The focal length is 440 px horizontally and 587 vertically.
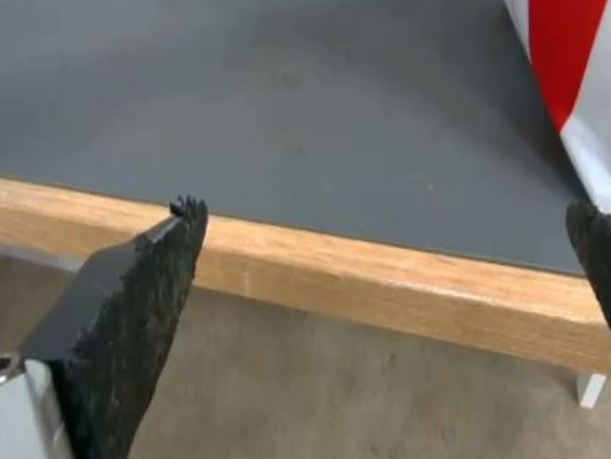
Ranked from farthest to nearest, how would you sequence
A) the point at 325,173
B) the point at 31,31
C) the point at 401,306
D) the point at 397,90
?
the point at 31,31, the point at 397,90, the point at 325,173, the point at 401,306

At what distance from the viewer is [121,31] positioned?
42.6 centimetres

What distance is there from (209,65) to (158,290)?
287 mm

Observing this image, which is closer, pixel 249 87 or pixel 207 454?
pixel 249 87

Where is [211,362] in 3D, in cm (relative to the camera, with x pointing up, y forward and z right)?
(-26.3, 119.8, -24.2)

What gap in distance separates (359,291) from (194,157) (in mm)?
129

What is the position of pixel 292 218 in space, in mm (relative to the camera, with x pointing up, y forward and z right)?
(5, 246, -6)

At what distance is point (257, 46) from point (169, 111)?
99mm

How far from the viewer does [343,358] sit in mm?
1164

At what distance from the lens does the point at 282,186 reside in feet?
0.863

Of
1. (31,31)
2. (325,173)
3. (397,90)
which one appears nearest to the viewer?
(325,173)

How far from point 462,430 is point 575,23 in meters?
0.941

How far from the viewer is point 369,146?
0.281 meters

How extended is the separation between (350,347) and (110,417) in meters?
1.124

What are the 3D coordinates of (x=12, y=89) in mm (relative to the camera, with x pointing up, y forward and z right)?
(82, 361, -225)

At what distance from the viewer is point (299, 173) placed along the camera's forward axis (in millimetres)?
269

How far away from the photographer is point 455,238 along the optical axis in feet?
0.738

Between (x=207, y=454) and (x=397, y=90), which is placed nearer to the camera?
(x=397, y=90)

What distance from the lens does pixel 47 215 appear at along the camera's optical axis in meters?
0.277

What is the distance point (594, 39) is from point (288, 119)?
0.188 metres

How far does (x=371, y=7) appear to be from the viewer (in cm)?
42.7

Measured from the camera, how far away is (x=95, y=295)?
91 mm

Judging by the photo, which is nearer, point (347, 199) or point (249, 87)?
point (347, 199)
